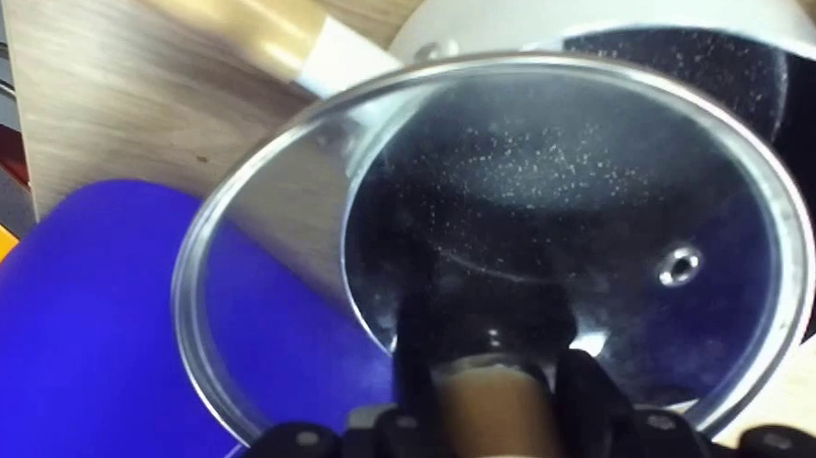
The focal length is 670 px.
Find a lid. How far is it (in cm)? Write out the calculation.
Location: (528, 195)
Edges: (181, 249), (811, 240)
Size in the image = sqrt((811 - 181)**2 + (249 - 240)**2) = 630 px
True size ~ 13.6 cm
Distance = focal length * true size / size in the image = 670 * 13.6 / 630 = 14.5 cm
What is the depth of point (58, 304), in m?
0.24
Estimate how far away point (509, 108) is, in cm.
13.7
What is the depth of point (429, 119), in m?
0.14
